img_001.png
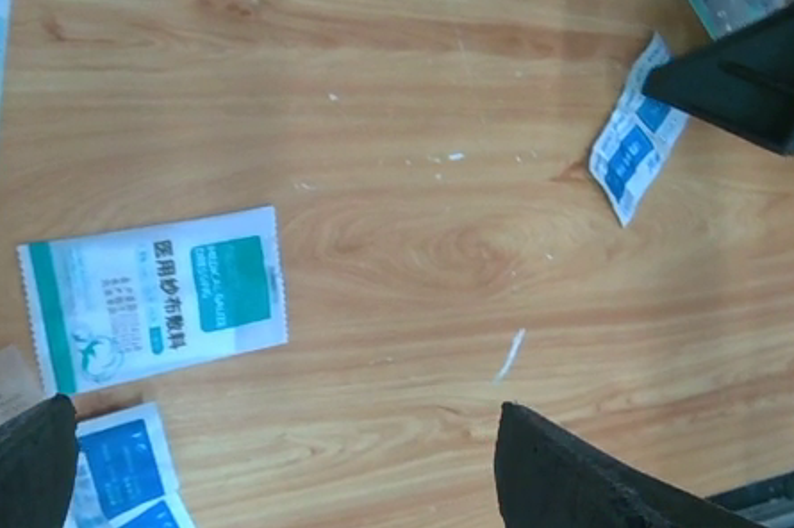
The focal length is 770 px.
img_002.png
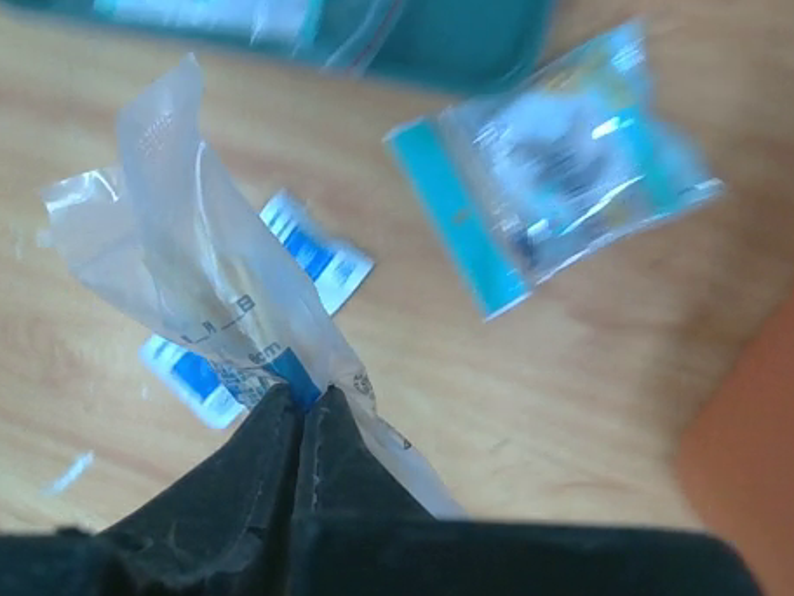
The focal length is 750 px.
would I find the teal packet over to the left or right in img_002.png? right
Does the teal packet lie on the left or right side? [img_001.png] left
